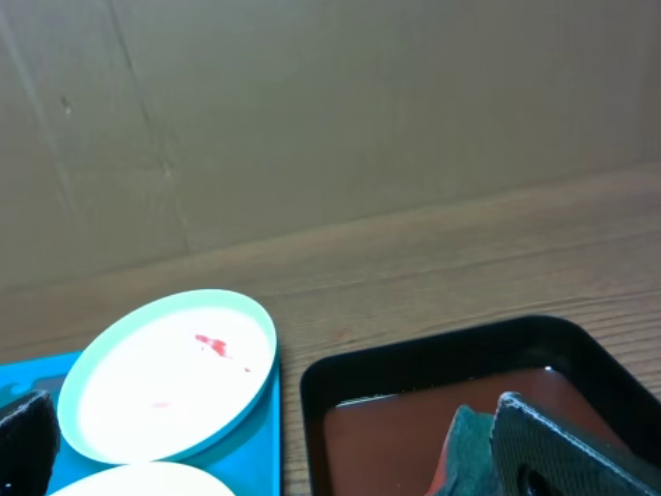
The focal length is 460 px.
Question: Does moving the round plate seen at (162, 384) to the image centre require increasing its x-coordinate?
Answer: Yes

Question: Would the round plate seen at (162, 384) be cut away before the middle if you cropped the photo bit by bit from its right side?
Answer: No

